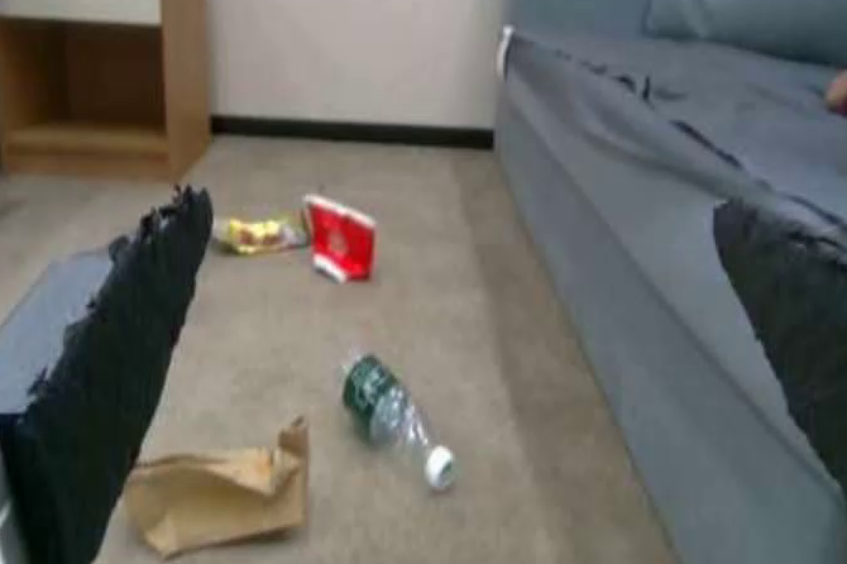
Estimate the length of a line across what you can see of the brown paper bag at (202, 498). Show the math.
Physical size ≈ 16.8 cm
Edges: (132, 519), (307, 469)
Size in pixels = √((307 − 132)² + (519 − 469)²) = 182 px
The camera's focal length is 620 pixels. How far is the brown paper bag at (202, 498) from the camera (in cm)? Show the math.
Distance = focal length × physical size ÷ size in pixels = 620 × 16.8 ÷ 182 = 57.2 cm
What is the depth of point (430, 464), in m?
0.672
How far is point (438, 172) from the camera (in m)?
1.639
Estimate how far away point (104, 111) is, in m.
1.683
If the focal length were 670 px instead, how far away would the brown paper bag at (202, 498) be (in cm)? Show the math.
Distance = focal length × physical size ÷ size in pixels = 670 × 16.8 ÷ 182 = 61.8 cm
